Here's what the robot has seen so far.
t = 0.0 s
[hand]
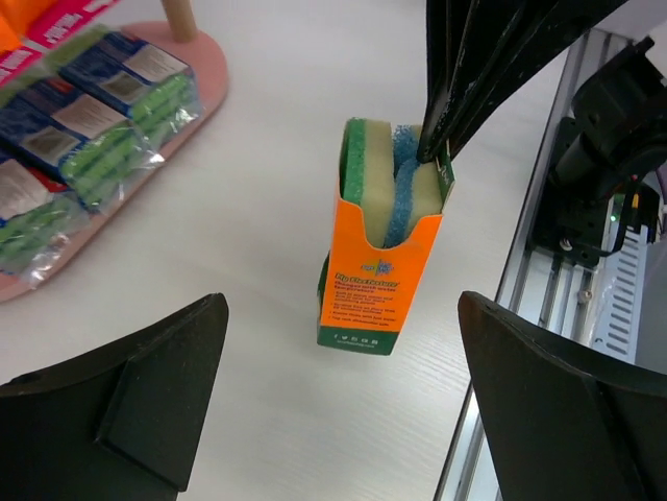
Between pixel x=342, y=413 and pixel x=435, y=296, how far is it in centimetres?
13.5 cm
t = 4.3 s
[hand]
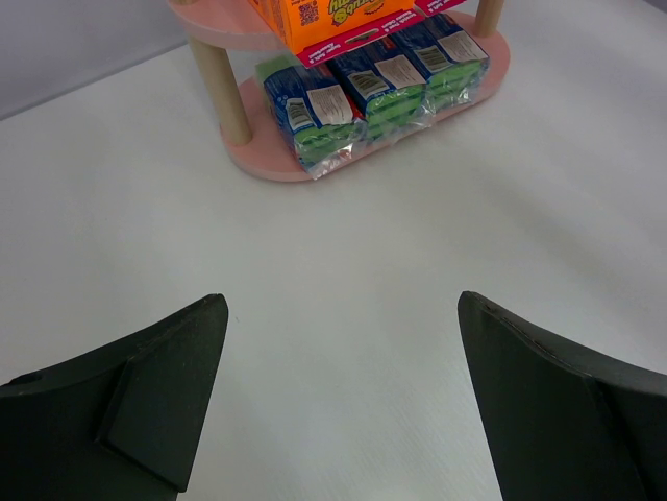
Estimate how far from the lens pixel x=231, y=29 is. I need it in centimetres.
30.5 cm
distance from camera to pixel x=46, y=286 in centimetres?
42.5 cm
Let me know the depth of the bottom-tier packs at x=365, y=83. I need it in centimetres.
41.2 cm
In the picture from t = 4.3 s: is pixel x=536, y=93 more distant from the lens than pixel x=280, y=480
yep
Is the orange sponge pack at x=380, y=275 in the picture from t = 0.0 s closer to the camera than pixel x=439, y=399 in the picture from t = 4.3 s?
yep
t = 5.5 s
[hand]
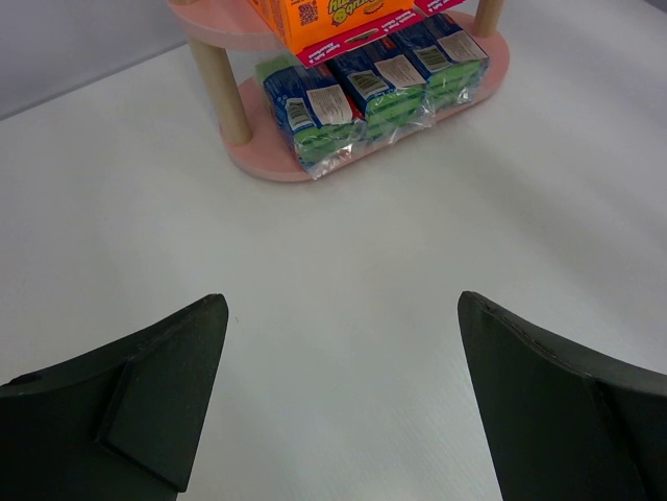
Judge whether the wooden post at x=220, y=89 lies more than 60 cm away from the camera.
nope
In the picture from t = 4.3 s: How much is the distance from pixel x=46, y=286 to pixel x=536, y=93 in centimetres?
62.8 cm
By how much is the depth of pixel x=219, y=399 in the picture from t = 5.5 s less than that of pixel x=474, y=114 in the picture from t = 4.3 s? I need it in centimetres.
14.9 cm
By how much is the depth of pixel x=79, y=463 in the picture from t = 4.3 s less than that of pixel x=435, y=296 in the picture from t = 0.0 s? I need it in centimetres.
31.3 cm
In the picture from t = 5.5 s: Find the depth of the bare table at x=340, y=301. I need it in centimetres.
40.6 cm
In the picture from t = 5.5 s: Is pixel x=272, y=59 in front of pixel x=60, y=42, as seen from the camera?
yep
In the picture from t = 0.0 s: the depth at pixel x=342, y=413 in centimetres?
32.9 cm
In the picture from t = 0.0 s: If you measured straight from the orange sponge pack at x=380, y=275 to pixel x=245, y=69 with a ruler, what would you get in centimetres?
41.5 cm
